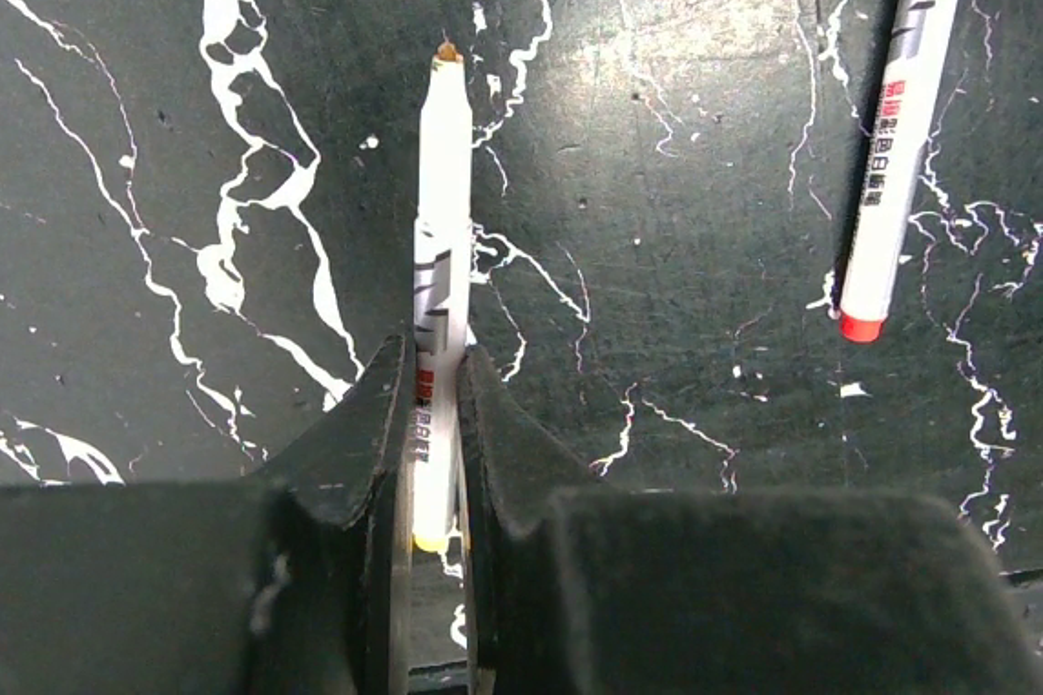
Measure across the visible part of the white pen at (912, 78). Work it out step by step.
Physical size ≈ 1.1 cm
Endpoints: (885, 73), (940, 84)
Apparent size = √((940 − 885)² + (84 − 73)²) = 56 px
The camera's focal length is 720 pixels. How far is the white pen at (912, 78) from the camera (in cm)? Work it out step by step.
Depth = focal length × physical size / apparent size = 720 × 1.1 / 56 = 14.1 cm
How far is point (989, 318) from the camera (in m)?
0.187
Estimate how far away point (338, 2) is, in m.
0.154
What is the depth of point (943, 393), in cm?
20.0
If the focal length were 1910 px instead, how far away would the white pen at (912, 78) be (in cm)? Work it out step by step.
Depth = focal length × physical size / apparent size = 1910 × 1.1 / 56 = 37.5 cm
